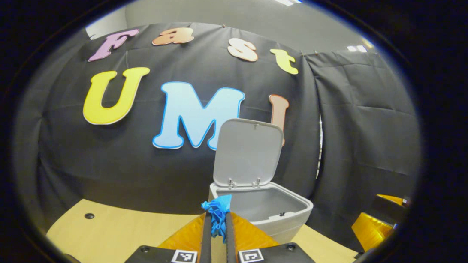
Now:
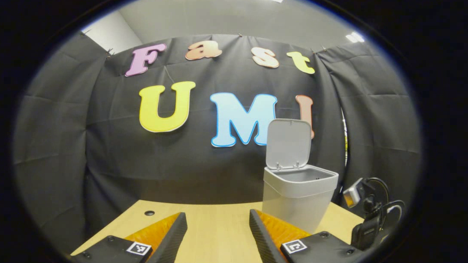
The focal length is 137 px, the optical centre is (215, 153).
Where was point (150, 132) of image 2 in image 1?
[90, 124]
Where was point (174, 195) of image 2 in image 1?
[113, 200]
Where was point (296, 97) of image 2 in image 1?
[270, 96]
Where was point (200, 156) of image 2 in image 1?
[140, 158]
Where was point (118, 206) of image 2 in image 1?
[65, 204]
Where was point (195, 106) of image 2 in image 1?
[144, 95]
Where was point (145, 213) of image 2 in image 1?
[85, 215]
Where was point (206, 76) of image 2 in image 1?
[166, 63]
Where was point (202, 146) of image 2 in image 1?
[143, 145]
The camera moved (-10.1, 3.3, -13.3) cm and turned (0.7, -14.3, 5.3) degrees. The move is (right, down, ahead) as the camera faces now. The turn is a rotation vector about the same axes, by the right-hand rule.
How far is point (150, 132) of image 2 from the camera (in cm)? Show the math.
In image 1: (90, 124)
Lens distortion: too large to triangulate
Depth ≈ 68.9 cm
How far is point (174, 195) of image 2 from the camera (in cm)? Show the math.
In image 1: (113, 200)
Lens distortion: too large to triangulate
Depth ≈ 75.0 cm
